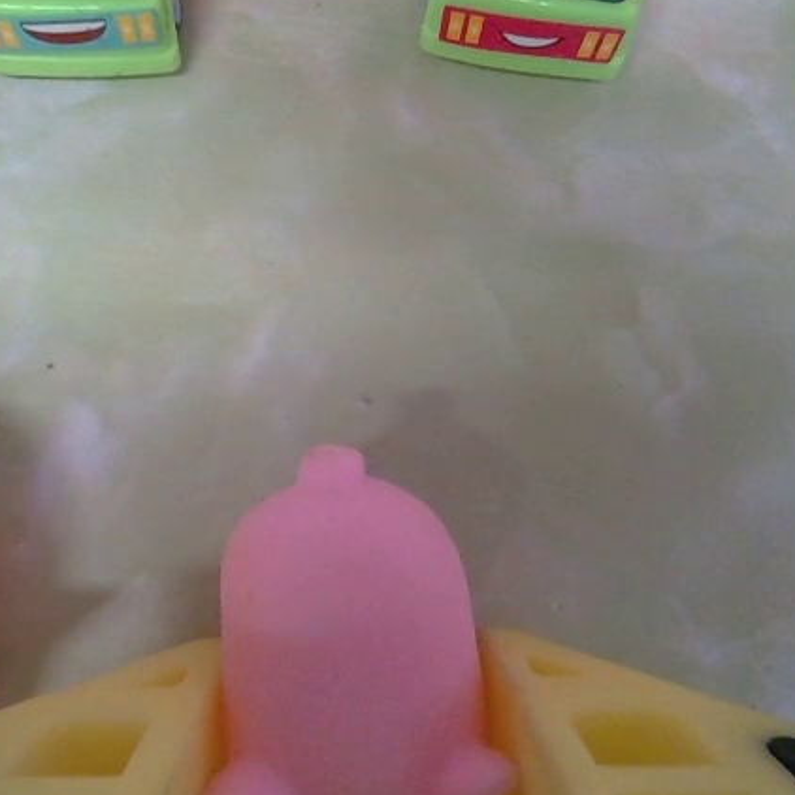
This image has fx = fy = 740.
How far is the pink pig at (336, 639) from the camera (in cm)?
7.6
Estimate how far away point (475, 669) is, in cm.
7.5
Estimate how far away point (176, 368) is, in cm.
10.4
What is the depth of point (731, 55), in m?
0.113
